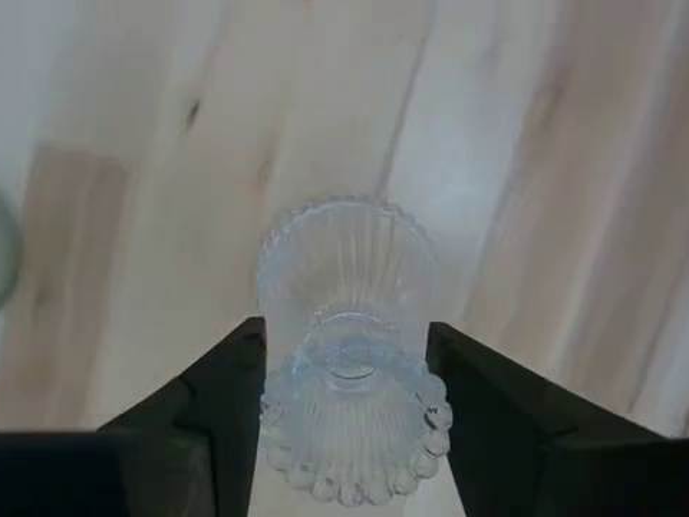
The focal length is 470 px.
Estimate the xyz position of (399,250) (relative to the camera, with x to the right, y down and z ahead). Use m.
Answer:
(0.020, -0.003, 0.178)

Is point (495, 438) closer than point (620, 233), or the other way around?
point (495, 438)

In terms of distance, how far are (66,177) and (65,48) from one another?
0.047 m

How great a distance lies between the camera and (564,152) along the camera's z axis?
0.183m

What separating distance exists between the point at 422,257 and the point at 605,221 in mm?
72

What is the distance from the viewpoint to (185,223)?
174mm

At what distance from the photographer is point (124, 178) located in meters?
0.170

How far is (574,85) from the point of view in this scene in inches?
7.12

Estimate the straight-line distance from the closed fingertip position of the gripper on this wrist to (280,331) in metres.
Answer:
0.075

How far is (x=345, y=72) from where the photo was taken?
0.173 metres

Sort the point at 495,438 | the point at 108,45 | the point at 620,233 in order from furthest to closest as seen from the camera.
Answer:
1. the point at 620,233
2. the point at 108,45
3. the point at 495,438

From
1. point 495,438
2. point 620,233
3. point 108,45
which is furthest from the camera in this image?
point 620,233

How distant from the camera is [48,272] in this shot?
0.171m

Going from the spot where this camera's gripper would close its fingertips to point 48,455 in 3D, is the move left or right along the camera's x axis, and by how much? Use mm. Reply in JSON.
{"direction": "left", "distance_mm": 23}

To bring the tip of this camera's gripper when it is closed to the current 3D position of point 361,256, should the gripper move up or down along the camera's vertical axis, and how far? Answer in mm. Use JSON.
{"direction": "up", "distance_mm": 20}

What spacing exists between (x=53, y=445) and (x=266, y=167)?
0.491 feet

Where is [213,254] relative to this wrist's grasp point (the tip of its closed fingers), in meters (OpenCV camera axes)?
(-0.052, -0.021, 0.066)

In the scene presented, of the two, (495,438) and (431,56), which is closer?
(495,438)

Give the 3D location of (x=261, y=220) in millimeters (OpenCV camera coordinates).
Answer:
(-32, -15, 176)

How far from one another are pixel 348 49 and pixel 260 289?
0.313 ft

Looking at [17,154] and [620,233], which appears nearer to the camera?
[17,154]

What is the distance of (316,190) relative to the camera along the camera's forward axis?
0.579ft

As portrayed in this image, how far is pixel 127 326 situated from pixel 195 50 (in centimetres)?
10.8

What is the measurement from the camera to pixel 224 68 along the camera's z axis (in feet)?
0.554

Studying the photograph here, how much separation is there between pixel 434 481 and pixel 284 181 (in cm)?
13.6

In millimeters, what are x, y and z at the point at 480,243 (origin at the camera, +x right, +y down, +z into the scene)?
(52, -6, 184)

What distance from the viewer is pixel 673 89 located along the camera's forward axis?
0.184 metres
